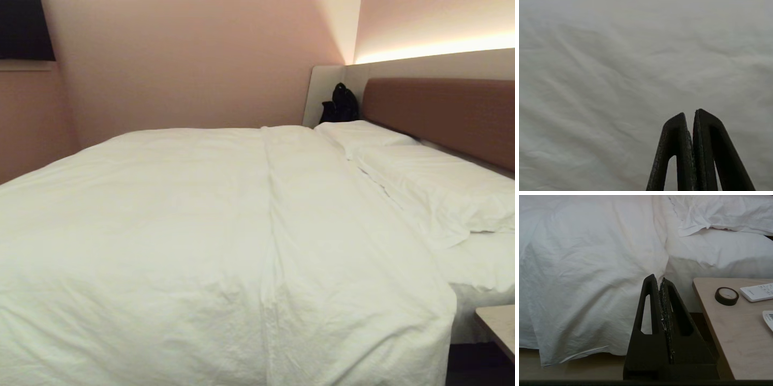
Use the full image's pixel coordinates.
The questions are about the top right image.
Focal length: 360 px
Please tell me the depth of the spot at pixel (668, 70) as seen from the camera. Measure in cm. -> 53 cm
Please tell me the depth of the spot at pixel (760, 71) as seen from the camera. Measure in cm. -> 52 cm
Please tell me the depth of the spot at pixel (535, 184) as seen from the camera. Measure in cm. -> 58 cm
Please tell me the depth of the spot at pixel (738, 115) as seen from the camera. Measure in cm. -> 53 cm
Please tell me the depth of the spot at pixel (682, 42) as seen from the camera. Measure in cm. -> 53 cm
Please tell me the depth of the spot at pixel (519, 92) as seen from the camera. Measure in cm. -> 54 cm
